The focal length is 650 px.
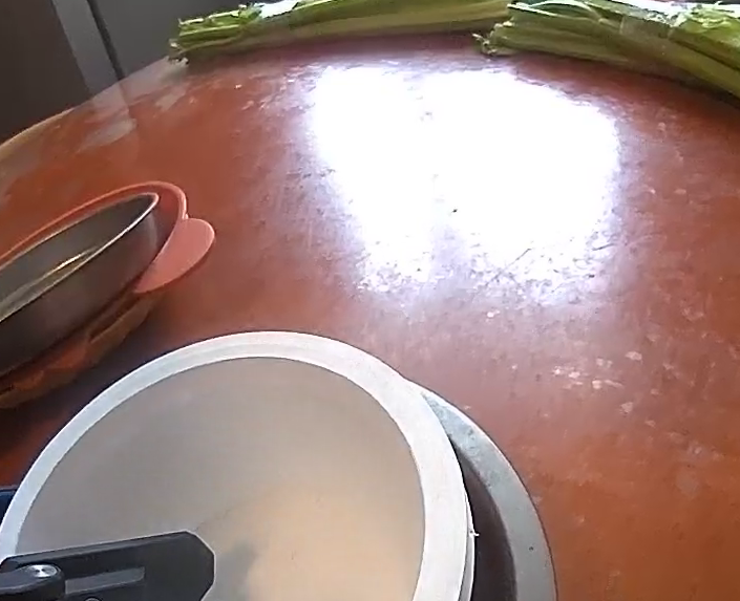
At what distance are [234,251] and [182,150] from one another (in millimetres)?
173

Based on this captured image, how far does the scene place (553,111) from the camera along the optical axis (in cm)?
37.7

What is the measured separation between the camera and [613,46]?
1.369ft

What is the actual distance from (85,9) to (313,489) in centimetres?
103.2

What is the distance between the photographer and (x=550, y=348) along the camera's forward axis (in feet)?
0.73

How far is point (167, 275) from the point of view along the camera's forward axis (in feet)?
0.81

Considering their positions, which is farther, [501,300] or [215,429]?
[501,300]

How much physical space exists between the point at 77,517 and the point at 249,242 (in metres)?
0.20

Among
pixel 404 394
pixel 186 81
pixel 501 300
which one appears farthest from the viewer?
pixel 186 81

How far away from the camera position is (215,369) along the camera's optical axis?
152 millimetres

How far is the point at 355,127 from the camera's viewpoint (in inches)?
16.12

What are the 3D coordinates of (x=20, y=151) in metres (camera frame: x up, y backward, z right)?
(0.175, -0.605, -0.365)

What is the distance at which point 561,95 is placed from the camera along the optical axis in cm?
39.4

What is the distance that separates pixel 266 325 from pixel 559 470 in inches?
5.36

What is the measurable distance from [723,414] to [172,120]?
18.66 inches

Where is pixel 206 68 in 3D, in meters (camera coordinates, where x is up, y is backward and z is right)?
(0.246, -0.630, -0.168)

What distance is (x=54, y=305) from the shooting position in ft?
0.71

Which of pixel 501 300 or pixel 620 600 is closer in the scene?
pixel 620 600

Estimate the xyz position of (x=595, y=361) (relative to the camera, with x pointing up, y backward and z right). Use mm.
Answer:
(-19, -213, 77)

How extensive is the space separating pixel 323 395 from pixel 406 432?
25 millimetres

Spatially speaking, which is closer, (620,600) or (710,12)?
(620,600)

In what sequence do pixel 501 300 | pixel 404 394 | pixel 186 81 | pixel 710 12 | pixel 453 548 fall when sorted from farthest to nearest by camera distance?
1. pixel 186 81
2. pixel 710 12
3. pixel 501 300
4. pixel 404 394
5. pixel 453 548

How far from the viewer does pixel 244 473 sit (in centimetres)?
15.8
